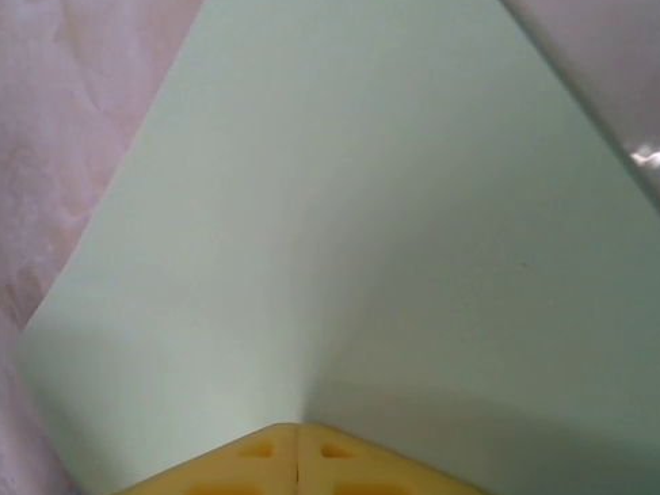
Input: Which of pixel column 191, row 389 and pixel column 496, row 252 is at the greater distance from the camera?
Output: Pixel column 191, row 389.
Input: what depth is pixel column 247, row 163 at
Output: 0.088 m.
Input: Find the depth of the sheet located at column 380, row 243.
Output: 0.074 m.
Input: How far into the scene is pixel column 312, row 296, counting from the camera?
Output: 0.085 m.
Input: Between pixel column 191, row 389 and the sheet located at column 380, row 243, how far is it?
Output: 0.064 m.
